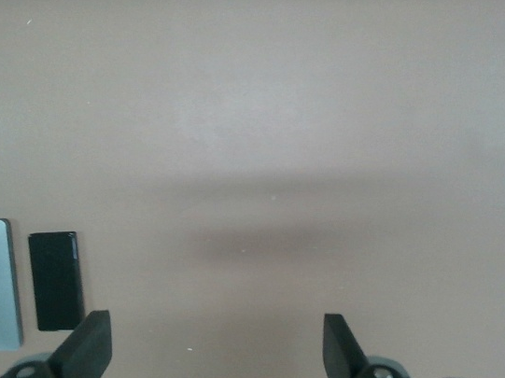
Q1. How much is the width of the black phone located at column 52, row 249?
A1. Approximately 7.4 cm.

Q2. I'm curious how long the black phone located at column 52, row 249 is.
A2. Approximately 15.7 cm.

